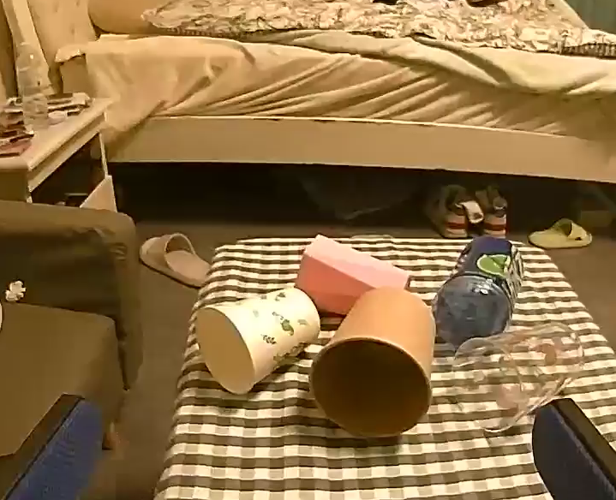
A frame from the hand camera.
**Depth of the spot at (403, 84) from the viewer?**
1.39 metres.

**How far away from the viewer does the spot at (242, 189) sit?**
1.91 metres.

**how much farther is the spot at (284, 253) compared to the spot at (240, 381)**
0.20 metres.

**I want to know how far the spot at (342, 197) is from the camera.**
1.78 metres.

